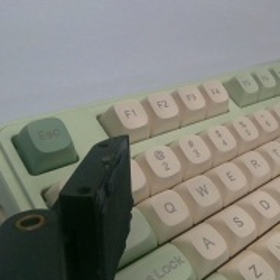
1. What is the distance between the camera and pixel column 210, row 276?
About 11.8cm
2. Can you estimate how far the green Esc key @ column 44, row 143 is from pixel column 67, row 32?
About 15.2cm
3. What is the true 3D distance from pixel column 103, row 244 to pixel column 108, row 182?
About 1.3cm
4. Is the green Esc key @ column 44, row 143 or pixel column 154, row 0 the nearer one?
The green Esc key @ column 44, row 143
